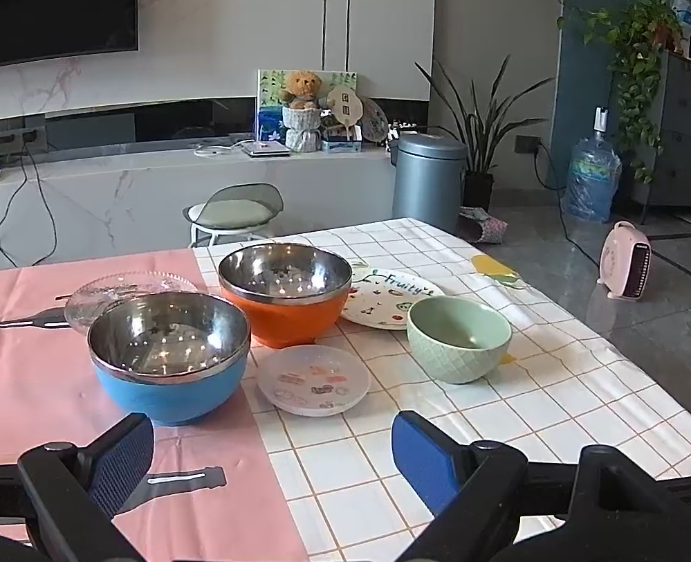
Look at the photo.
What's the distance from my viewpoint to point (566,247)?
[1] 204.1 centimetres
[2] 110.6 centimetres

1

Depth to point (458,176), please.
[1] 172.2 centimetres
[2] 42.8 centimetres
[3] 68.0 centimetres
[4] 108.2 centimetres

1

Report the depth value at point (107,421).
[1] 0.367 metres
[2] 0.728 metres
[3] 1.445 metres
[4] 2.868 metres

1

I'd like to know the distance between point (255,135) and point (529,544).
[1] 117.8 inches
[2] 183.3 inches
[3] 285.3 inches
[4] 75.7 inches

4

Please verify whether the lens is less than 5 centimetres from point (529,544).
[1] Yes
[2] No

2

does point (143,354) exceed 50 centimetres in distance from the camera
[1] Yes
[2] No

2

